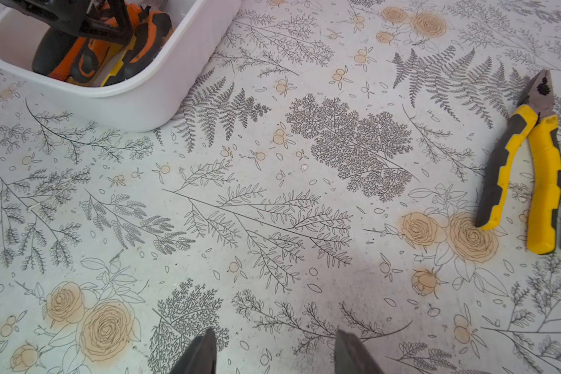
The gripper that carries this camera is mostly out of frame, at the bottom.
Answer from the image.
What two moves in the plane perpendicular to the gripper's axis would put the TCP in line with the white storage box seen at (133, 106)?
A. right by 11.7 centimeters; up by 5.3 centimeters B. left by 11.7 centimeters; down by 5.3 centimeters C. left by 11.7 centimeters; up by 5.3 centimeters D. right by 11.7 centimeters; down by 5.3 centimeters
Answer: C
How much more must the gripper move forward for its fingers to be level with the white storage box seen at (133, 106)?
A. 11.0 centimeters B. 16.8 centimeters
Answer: B
